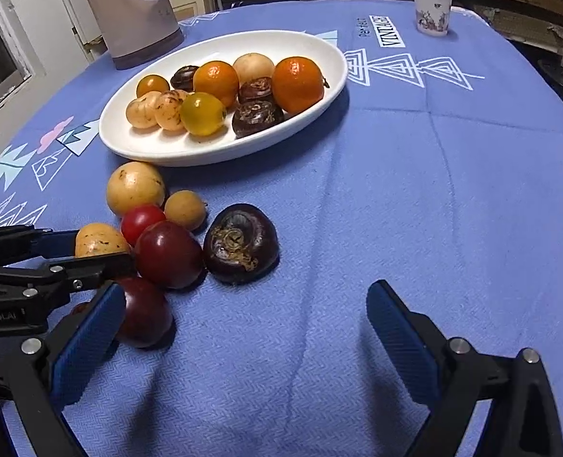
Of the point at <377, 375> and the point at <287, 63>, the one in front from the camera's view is the point at <377, 375>.
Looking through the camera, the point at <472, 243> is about 15.6 centimetres away.
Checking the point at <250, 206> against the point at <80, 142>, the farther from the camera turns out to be the point at <80, 142>.
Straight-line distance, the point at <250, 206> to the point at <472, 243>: 14.1 centimetres.
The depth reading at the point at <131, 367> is 14.0 centimetres.
